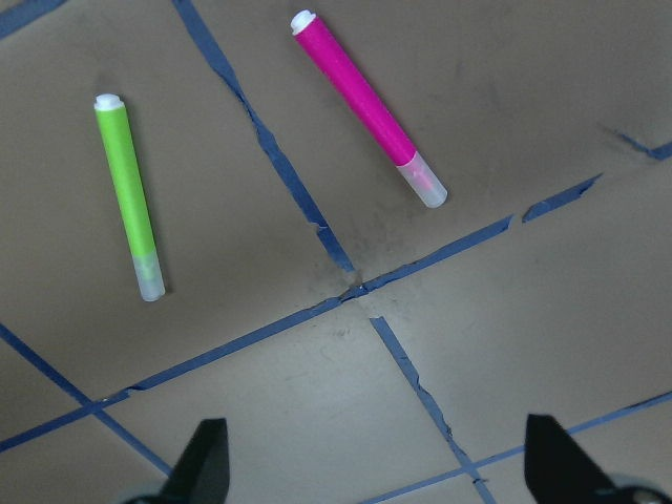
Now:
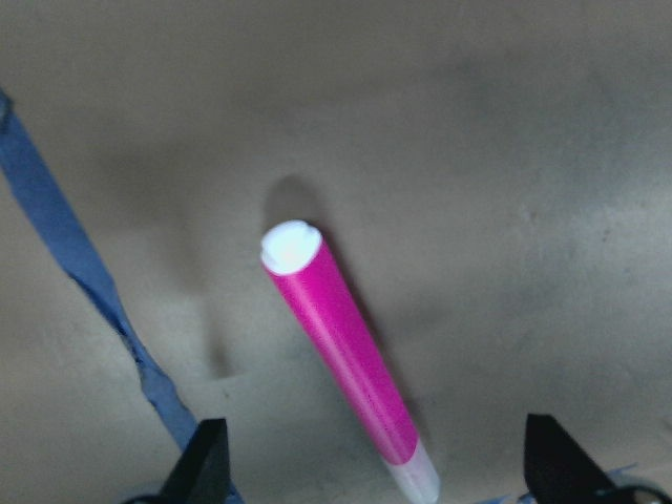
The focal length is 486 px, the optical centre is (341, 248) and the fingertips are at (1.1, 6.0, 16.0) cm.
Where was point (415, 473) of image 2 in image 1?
[418, 173]
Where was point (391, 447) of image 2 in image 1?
[395, 150]
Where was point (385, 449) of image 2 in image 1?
[393, 153]
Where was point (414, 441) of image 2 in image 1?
[413, 151]
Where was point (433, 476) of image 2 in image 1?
[435, 181]
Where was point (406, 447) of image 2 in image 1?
[408, 154]
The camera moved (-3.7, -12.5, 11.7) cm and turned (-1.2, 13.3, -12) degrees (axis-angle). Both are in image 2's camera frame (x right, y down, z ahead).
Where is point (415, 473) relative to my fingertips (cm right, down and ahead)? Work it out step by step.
In image 1: (418, 173)
Lens distortion: small
Without the rotation = (418, 173) rotated by (1.2, -13.3, 12) degrees = (320, 169)
Disparity in y = 169 - 473 = -304 px
Pixels from centre = 169 - 248 = -79 px
Depth = (focal length * move down - pixels from centre * move ahead) / disparity = (486 * (-12.5) - (-79) * 11.7) / (-304) = (-6075 - (-924.3)) / (-304) = -5150.7 / (-304) = 16.9 cm
Right of the camera = (x - centre x) * depth / focal length = (415 - 341) * 16.9 / 486 = 2.6 cm
Down from the camera = (y - centre y) * depth / focal length = (473 - 248) * 16.9 / 486 = 7.8 cm
From the fingertips = (right, down, depth) - fingertips = (2.6, 7.8, 16.9) - (1.1, 6.0, 16.0) = (1.5, 1.8, 0.9) cm
Between the fingers? no
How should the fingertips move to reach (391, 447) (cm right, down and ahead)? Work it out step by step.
In image 1: (395, 150)
Lens distortion: small
Without the rotation = (395, 150) rotated by (1.2, -13.3, 12) degrees = (303, 141)
Disparity in y = 141 - 447 = -306 px
Pixels from centre = 141 - 248 = -107 px
Depth = (focal length * move down - pixels from centre * move ahead) / disparity = (486 * (-12.5) - (-107) * 11.7) / (-306) = (-6075 - (-1251.9)) / (-306) = -4823.1 / (-306) = 15.8 cm
Right of the camera = (x - centre x) * depth / focal length = (391 - 341) * 15.8 / 486 = 1.6 cm
Down from the camera = (y - centre y) * depth / focal length = (447 - 248) * 15.8 / 486 = 6.5 cm
From the fingertips = (right, down, depth) - fingertips = (1.6, 6.5, 15.8) - (1.1, 6.0, 16.0) = (0.5, 0.5, -0.2) cm
Between the fingers? yes
